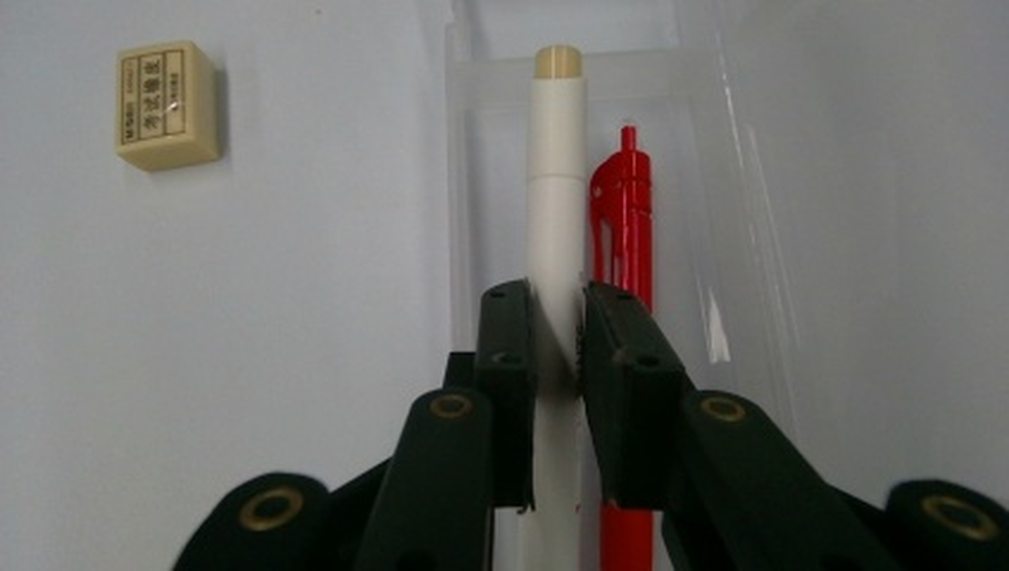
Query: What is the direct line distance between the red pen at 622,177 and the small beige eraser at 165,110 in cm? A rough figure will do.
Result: ~13 centimetres
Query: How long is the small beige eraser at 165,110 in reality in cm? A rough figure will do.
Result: ~3 centimetres
